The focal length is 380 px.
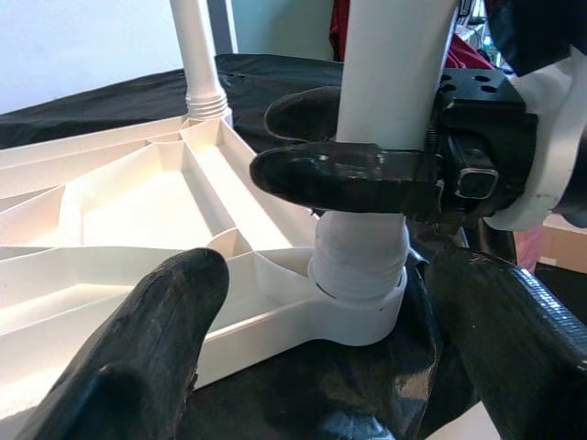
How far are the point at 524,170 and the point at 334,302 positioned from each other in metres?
0.10

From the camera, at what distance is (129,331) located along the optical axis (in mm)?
64

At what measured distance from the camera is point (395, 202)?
12.6 cm

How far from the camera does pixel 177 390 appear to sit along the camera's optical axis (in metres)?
0.07

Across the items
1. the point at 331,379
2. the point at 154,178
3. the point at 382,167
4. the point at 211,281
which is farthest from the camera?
the point at 154,178

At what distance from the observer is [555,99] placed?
11.8cm

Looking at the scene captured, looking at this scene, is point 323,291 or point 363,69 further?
point 323,291

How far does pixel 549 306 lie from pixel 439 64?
93 millimetres

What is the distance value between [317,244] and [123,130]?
0.792 feet

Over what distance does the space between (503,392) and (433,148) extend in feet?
0.30

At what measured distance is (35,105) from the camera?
21.74 inches

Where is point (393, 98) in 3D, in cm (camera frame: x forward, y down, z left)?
(13.0, -4.2, -3.4)

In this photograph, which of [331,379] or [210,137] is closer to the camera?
[331,379]

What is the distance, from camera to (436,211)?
0.440 feet

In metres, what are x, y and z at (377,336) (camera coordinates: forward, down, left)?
(0.195, 0.062, -0.042)

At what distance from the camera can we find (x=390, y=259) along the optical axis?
6.90 inches

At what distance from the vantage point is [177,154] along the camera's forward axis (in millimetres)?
355

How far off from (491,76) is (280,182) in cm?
8.9

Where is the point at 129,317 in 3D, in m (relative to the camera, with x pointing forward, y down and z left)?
(0.066, 0.018, 0.030)

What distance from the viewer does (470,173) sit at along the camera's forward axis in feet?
0.39

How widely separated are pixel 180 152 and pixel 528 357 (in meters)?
0.34

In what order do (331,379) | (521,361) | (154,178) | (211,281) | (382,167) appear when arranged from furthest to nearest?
(154,178)
(331,379)
(382,167)
(211,281)
(521,361)

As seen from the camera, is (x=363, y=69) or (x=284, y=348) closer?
(x=363, y=69)
